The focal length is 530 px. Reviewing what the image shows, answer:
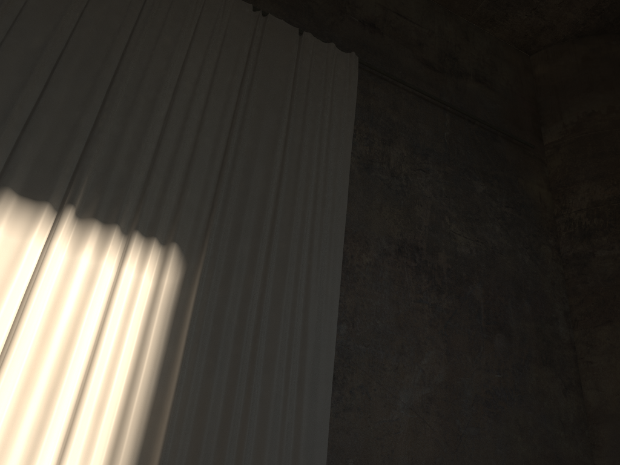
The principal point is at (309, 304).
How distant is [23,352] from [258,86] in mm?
4443

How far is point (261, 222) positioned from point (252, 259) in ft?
1.64

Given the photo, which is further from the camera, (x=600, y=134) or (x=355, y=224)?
(x=600, y=134)

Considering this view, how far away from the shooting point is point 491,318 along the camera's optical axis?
727 centimetres

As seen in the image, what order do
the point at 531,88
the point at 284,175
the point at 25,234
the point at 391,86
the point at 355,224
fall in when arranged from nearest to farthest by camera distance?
the point at 25,234, the point at 284,175, the point at 355,224, the point at 391,86, the point at 531,88

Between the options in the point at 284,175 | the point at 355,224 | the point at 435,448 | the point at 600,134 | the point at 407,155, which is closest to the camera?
the point at 435,448

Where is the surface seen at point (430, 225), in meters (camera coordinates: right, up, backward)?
(1.70, 1.11, -7.51)

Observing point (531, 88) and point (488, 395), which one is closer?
point (488, 395)

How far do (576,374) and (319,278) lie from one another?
416 cm

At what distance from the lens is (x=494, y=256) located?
7841 millimetres

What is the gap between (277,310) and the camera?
568 cm

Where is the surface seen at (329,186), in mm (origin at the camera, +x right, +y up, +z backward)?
(250, 1500, -6749)

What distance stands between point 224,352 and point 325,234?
2047 mm

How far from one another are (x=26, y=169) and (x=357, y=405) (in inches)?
161

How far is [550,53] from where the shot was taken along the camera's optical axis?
10634 millimetres

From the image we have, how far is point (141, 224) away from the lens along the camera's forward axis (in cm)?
537

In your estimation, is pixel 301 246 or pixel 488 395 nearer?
pixel 301 246

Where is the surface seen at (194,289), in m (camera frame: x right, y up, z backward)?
(-1.15, 0.15, -5.32)

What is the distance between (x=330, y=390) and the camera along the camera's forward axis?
18.3ft

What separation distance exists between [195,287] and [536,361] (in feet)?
15.7

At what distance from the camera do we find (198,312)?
531cm

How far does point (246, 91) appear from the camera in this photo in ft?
22.4

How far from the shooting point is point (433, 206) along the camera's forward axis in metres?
7.71
